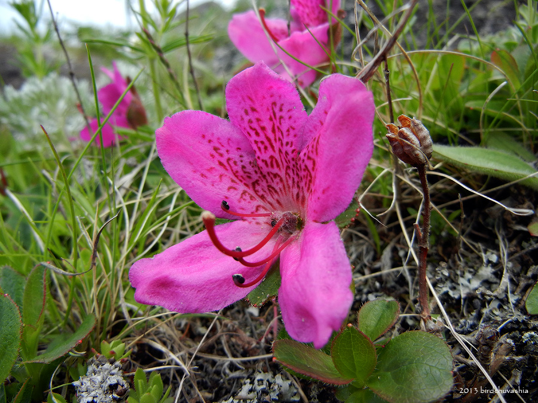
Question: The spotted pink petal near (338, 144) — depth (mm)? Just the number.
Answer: 66

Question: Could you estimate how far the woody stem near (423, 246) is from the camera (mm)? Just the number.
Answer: 76

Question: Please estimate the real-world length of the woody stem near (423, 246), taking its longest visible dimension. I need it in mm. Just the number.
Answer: 26

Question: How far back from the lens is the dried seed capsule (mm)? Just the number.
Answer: 70

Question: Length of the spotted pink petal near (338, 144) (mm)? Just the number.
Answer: 20

